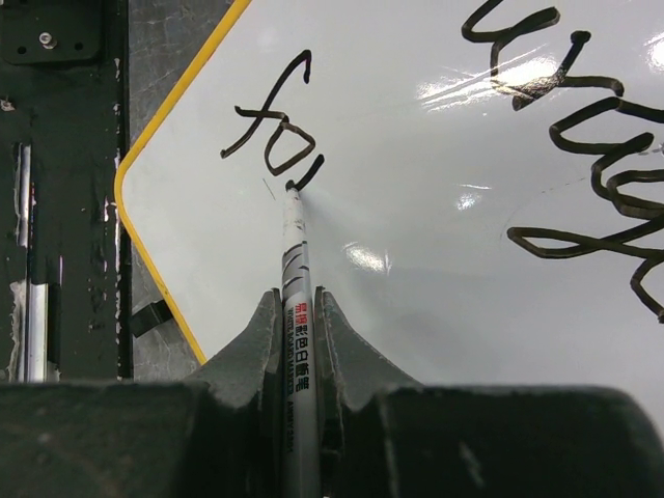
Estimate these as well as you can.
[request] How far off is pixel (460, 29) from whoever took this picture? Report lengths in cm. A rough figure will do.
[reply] Looks like 14 centimeters.
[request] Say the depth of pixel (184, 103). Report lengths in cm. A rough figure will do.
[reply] Approximately 21 centimeters.
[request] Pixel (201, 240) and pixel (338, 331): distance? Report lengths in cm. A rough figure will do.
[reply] They're about 14 centimeters apart.
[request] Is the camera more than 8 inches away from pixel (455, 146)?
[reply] No.
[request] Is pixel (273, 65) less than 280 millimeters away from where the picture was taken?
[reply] Yes.
